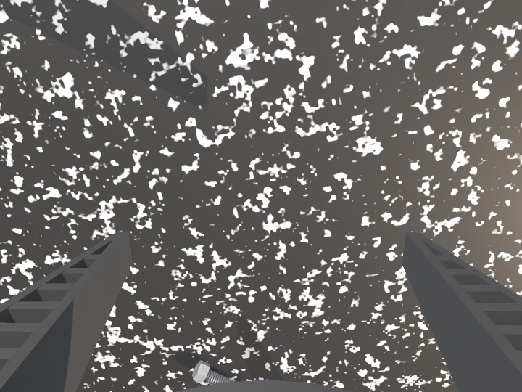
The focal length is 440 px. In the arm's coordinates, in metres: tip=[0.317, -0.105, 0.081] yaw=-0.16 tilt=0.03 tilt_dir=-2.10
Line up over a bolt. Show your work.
Bolt: at (207, 374)
Where the gripper would land: (268, 181)
Gap right in the picture ≈ -0.030 m
Gap up in the picture ≈ -0.106 m
Picture right, in the arm's axes = (cos(yaw), sin(yaw)) = (cos(-0.16), sin(-0.16)) = (0.987, -0.159)
Picture up, in the arm's axes = (-sin(yaw), cos(yaw)) = (0.159, 0.987)
Move = gap right × picture right + gap up × picture up = -0.030 × (0.987, -0.159) + (-0.106) × (0.159, 0.987) = (-0.046, -0.100) m
Target = tip + move = (0.317, -0.105) + (-0.046, -0.100) = (0.271, -0.205) m
Distance to move = √((-0.046)² + (-0.100)²) = 0.110 m
Already lined up (within 0.02 m)? 0.110 ≥ 0.02, so no
